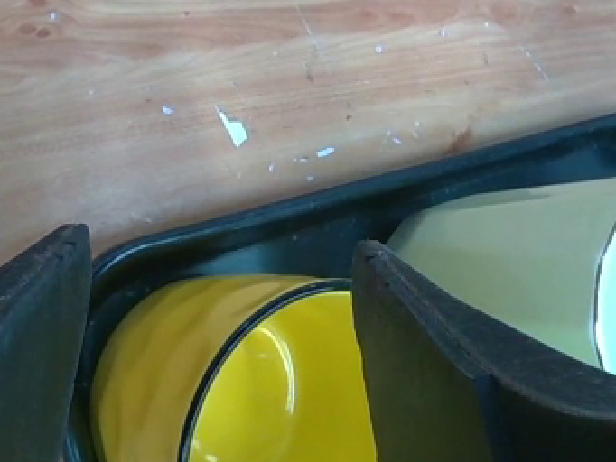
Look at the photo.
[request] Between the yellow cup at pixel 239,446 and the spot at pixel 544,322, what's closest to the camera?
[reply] spot at pixel 544,322
